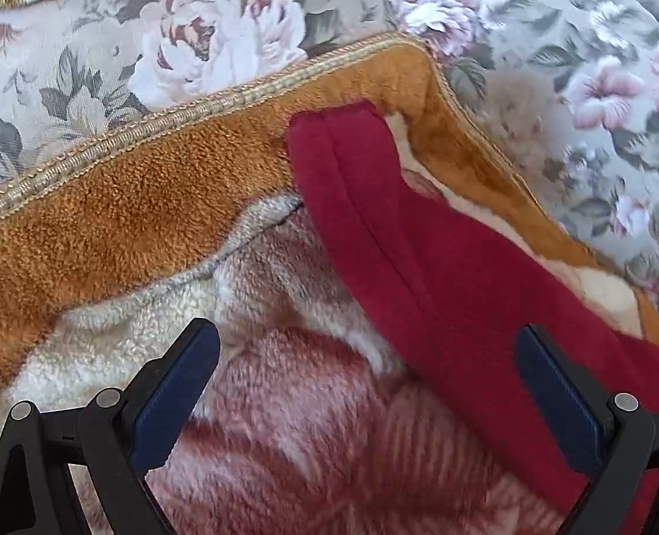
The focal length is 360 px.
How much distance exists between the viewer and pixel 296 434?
0.129 m

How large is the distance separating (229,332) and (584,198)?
0.969 ft

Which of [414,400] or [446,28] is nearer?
[414,400]

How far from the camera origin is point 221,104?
15.0cm

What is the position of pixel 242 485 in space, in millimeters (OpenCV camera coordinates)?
(-35, 83, 116)

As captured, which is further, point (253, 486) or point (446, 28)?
point (446, 28)

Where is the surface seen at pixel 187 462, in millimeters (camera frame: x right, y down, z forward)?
(-55, 75, 115)

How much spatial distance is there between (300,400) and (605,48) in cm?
32.2

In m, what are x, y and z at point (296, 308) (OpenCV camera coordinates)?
(-0.014, 0.017, 0.153)

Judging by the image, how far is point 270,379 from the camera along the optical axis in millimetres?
136

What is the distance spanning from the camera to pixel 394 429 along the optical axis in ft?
0.457

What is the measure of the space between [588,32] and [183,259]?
12.80 inches

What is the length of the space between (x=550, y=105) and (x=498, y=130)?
0.173ft

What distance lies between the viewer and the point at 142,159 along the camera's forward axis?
131 mm

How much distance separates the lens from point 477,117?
0.268 m

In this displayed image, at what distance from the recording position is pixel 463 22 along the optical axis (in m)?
0.233

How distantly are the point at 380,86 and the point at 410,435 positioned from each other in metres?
0.198

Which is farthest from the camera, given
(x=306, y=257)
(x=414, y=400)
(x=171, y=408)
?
(x=306, y=257)

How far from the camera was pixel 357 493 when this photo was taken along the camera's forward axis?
124mm

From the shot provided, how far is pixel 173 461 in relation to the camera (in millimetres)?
114

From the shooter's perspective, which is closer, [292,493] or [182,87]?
[292,493]

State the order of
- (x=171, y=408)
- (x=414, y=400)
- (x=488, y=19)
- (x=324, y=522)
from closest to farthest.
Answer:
(x=171, y=408), (x=324, y=522), (x=414, y=400), (x=488, y=19)

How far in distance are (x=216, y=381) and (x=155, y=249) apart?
0.200 ft
